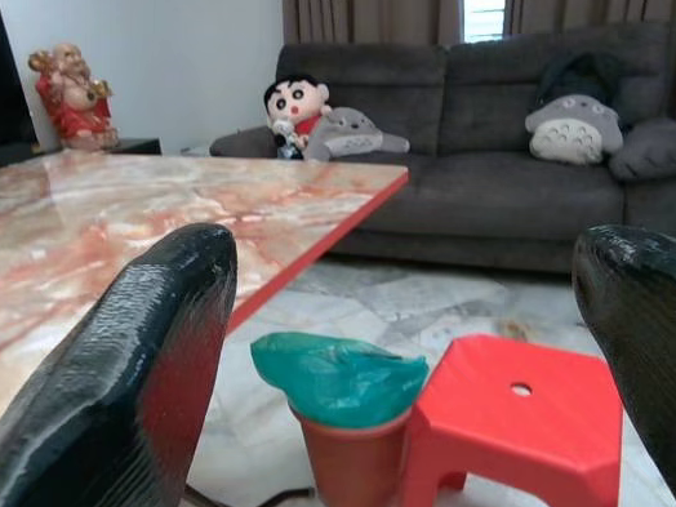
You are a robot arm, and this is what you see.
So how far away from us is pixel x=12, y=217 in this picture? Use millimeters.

Approx. 717 mm.

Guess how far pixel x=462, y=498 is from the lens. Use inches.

Approx. 40.6 in.

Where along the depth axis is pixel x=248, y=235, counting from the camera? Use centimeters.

Approx. 58.0 cm.

